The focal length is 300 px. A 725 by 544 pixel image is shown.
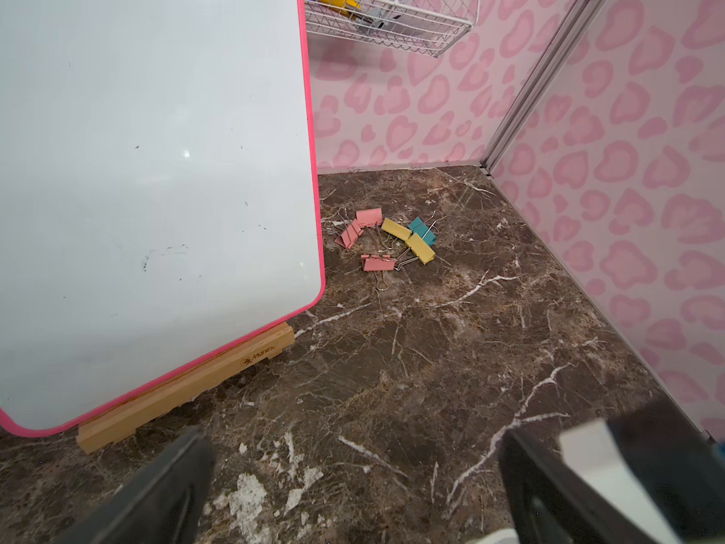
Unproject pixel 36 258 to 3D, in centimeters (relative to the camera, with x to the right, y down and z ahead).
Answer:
(-20.9, -0.8, 19.1)

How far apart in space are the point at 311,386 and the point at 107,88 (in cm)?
30.7

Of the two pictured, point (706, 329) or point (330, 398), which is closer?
point (330, 398)

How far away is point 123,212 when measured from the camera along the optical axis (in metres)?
0.21

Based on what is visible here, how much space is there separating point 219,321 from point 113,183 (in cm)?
13.7

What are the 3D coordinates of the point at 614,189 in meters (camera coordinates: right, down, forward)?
(0.483, -0.149, 0.593)

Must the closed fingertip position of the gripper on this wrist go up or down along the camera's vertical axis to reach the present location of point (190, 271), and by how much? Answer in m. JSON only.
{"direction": "up", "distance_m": 0.051}

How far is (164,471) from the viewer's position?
2.80 inches

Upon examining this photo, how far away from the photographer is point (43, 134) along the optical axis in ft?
0.56

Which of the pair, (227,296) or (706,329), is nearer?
(227,296)

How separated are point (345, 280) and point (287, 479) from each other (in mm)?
243

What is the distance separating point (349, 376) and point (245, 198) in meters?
0.23

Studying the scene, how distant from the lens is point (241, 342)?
1.034 feet

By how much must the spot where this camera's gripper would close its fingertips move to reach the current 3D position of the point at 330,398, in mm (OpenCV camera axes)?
(-37, 89, 263)

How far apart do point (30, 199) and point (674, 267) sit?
82.4 cm

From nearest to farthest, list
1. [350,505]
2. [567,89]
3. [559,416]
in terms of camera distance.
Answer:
[350,505]
[559,416]
[567,89]

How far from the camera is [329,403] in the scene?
35.5cm

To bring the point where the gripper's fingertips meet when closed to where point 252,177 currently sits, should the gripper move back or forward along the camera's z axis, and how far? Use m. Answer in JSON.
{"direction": "forward", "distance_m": 0.162}

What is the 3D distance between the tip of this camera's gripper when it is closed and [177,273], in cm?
22.1

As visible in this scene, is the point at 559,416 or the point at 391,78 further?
the point at 391,78

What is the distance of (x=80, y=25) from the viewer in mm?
165

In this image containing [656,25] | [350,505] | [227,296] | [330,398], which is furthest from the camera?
[656,25]

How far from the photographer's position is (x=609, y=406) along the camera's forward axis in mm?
457

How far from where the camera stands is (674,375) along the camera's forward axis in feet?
1.84

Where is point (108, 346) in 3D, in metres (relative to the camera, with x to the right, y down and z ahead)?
(-0.202, 0.055, 0.237)

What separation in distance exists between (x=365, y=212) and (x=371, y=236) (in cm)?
4.0

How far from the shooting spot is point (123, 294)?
230 millimetres
